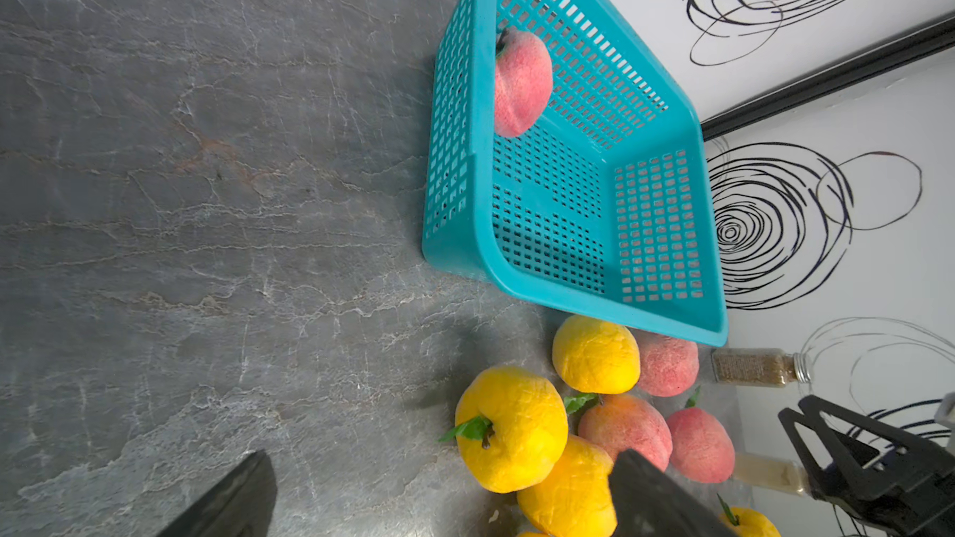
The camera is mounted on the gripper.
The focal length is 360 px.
> Should the camera pan right to bring the pink-red round toy peach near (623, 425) to the centre of the shot?
yes
> Shifting the green leaf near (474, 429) which way, right or left in the camera view, would widen the horizontal gap between it and the pink-red round toy peach?
left
